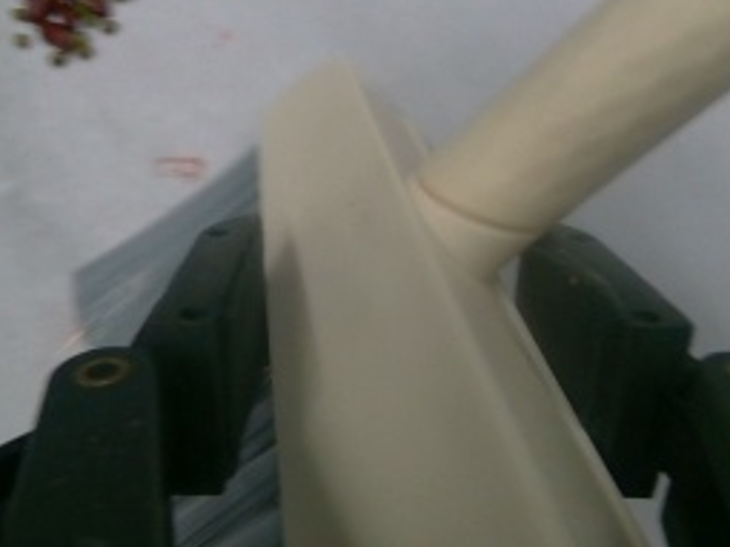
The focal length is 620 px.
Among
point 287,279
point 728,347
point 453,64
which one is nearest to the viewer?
point 287,279

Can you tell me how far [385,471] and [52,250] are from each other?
0.455 ft

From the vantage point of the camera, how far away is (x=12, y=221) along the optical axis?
176mm

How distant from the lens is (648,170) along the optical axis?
0.551 ft

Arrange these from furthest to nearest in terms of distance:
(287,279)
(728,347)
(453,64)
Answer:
(453,64) → (728,347) → (287,279)

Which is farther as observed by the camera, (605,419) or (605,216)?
(605,216)

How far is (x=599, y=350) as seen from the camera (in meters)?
0.081

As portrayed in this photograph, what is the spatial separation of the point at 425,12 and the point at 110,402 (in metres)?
0.161

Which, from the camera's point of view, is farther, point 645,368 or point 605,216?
point 605,216

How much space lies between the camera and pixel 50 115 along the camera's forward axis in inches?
7.30

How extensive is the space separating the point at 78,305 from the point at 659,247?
15.4 cm

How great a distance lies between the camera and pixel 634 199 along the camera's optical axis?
0.166 meters

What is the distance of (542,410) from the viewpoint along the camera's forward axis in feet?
0.249

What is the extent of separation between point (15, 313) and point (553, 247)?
145mm

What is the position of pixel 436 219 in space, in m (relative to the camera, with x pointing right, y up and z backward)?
(0.010, 0.008, -0.092)

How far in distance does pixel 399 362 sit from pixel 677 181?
12.3 cm

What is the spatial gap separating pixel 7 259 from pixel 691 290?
7.23 inches

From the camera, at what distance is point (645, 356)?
0.247 ft

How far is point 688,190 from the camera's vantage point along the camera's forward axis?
165mm

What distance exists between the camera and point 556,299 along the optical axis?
0.299 ft

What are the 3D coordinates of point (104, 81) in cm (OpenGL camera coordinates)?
(-8.1, 6.0, -18.8)

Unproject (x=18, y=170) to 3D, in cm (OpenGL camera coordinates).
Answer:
(-10.4, 3.1, -18.1)

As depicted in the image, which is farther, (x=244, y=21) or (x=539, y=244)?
(x=244, y=21)
